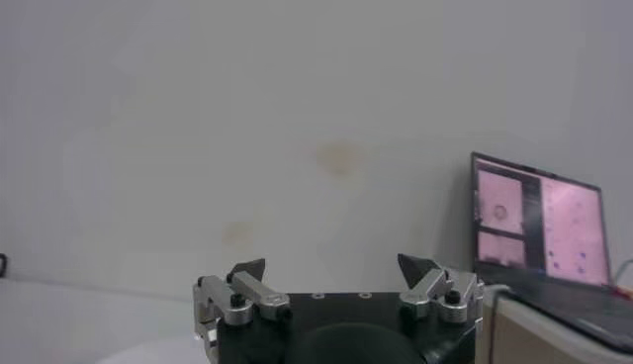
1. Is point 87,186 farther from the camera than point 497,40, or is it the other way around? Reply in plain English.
Of the two, point 87,186 and point 497,40, the farther is point 497,40.
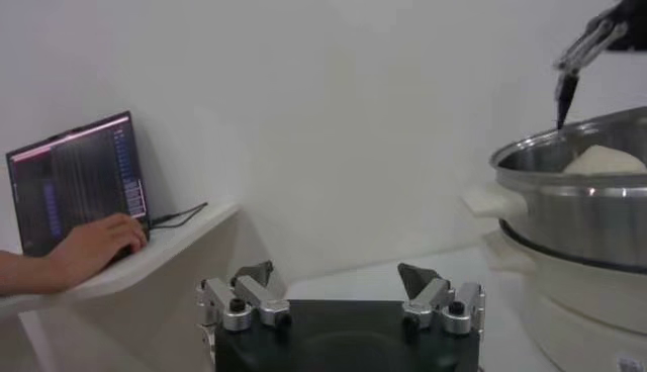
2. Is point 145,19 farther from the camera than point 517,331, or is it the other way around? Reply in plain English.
Of the two, point 145,19 and point 517,331, the farther is point 145,19.
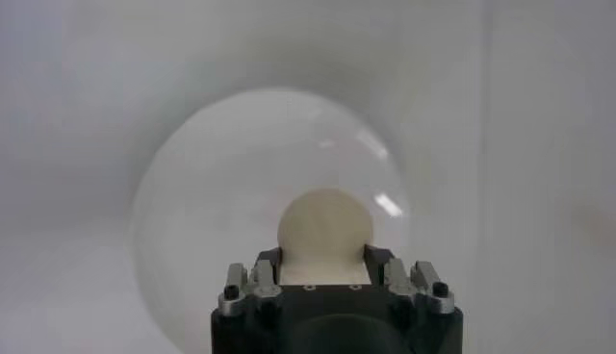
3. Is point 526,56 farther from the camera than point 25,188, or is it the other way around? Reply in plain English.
Of the two, point 526,56 and point 25,188, the farther is point 526,56.
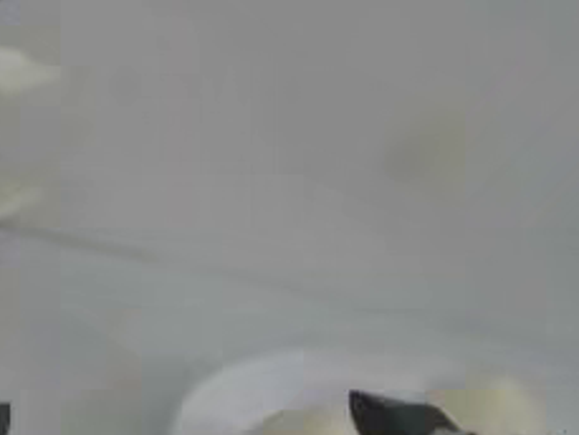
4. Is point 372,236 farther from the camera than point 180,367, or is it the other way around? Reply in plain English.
Of the two, point 372,236 and point 180,367, the farther is point 372,236.
